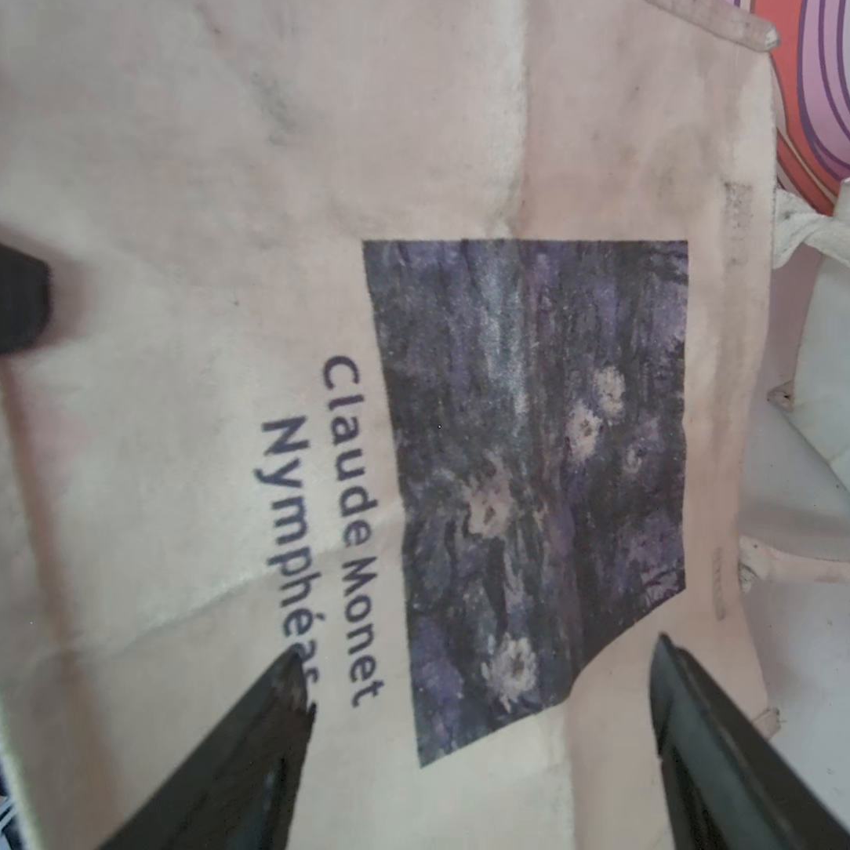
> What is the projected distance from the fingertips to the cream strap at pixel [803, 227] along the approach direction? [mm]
184mm
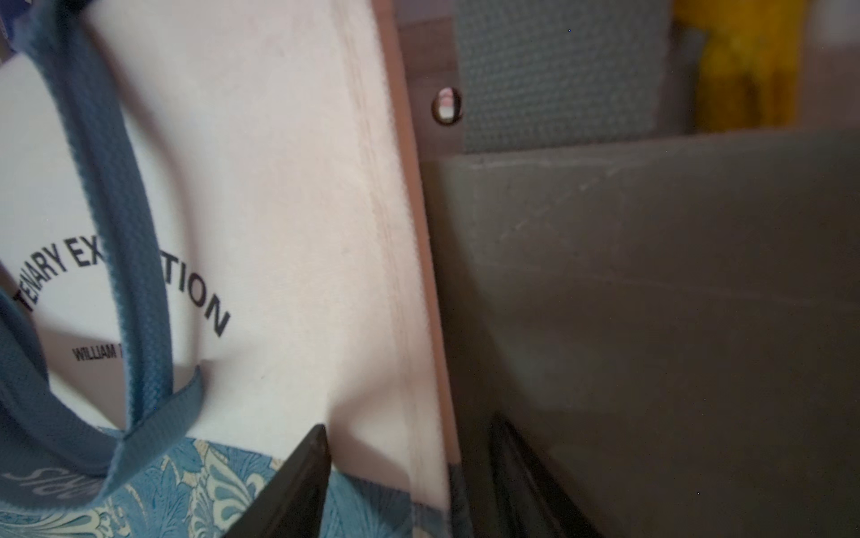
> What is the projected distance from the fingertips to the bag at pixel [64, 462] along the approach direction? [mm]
13mm
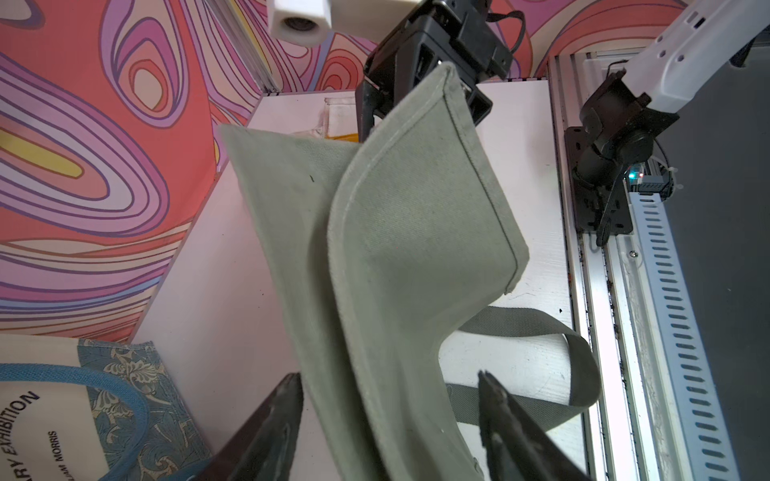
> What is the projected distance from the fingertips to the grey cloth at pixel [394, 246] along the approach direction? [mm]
71mm
